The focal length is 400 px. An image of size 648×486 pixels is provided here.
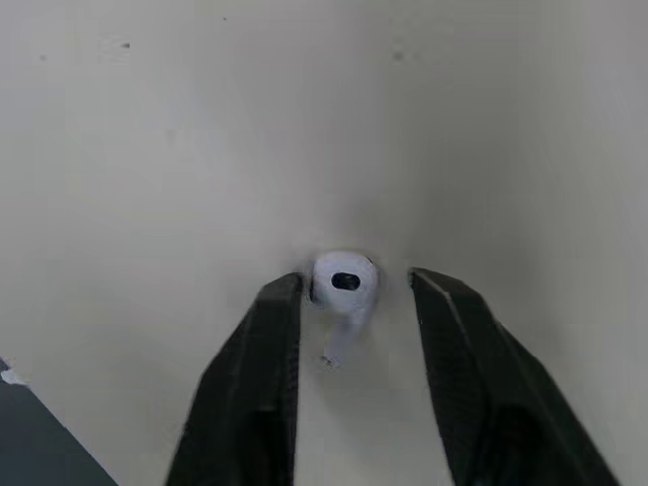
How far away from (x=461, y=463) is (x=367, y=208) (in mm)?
56

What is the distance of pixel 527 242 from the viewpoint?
94 mm

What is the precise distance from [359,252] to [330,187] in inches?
0.70

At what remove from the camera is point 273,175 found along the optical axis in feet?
0.308

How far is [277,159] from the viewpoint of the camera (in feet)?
0.304

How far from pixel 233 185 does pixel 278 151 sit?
1.4 cm

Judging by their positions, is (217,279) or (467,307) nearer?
(467,307)

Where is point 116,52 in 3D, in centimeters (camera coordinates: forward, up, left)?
(8.8, 4.3, 4.7)

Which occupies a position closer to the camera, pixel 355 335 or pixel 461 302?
pixel 461 302

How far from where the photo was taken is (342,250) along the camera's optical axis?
0.319 feet

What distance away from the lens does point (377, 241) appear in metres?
0.097

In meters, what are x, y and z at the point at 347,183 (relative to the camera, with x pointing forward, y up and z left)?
(0.093, 0.014, -0.005)

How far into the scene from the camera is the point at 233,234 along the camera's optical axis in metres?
0.100

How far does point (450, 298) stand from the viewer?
0.250 feet

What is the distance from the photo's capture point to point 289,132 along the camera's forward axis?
90 millimetres

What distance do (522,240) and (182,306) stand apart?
8.9 centimetres

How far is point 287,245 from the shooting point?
10.0 cm

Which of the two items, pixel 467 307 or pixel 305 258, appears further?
pixel 305 258

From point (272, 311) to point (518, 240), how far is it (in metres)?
0.061

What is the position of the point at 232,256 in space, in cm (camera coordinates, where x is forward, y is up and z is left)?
(10.2, -0.3, 2.4)
